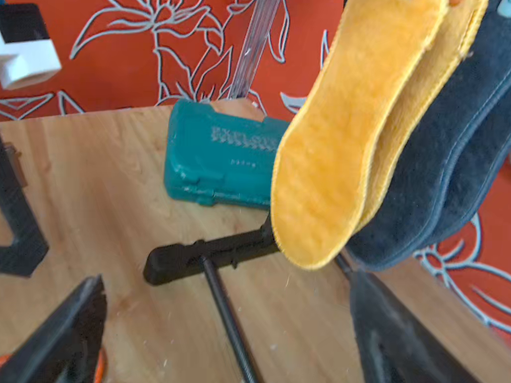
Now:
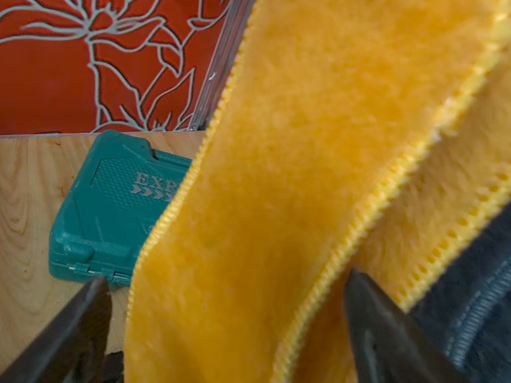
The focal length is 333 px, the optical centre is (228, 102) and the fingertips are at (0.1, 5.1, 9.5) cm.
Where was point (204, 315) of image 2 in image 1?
[325, 154]
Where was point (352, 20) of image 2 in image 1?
[390, 12]
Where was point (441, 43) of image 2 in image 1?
[422, 17]
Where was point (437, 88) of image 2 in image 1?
[422, 33]
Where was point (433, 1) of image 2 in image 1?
[419, 3]
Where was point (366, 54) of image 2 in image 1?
[396, 24]
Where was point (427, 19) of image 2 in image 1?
[417, 9]
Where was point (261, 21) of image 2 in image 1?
[349, 15]
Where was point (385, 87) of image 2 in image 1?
[404, 35]
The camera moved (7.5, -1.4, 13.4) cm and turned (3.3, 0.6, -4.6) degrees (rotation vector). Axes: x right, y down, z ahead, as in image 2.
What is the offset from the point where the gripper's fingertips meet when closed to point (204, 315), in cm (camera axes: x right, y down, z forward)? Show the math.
In image 1: (325, 154)
Lens distortion: small
With the camera's turn undone = (325, 154) rotated by (-3.3, -0.6, 4.6) degrees = (317, 181)
Parallax in y = 181 - 315 = -134 px
Pixels from centre = 181 - 102 = 79 px
Depth = (focal length * move down - pixels from centre * move ahead) / parallax = (333 * (-1.4) - 79 * 13.4) / (-134) = (-466.2 - 1058.6) / (-134) = -1524.8 / (-134) = 11.4 cm
Right of the camera ≈ -0.8 cm
Down from the camera ≈ 6.8 cm
From the fingertips = (right, down, depth) - fingertips = (-0.8, 6.8, 11.4) - (0.1, 5.1, 9.5) = (-0.9, 1.7, 1.9) cm
Between the fingers? no
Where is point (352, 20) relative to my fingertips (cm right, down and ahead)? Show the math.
In image 1: (390, 12)
Lens distortion: small
With the camera's turn undone = (390, 12) rotated by (-3.3, -0.6, 4.6) degrees = (390, 45)
Parallax in x = 390 - 352 = 38 px
Pixels from centre = 390 - 228 = 162 px
Depth = (focal length * move right - pixels from centre * move ahead) / parallax = (333 * 7.5 - 162 * 13.4) / 38 = (2497.5 - 2170.8) / 38 = 326.7 / 38 = 8.6 cm
Right of the camera = (x - centre x) * depth / focal length = (352 - 228) * 8.6 / 333 = 3.2 cm
Down from the camera = (y - centre y) * depth / focal length = (20 - 102) * 8.6 / 333 = -2.1 cm
From the fingertips = (right, down, depth) - fingertips = (3.2, -2.1, 8.6) - (0.1, 5.1, 9.5) = (3.1, -7.2, -0.9) cm
Between the fingers? no
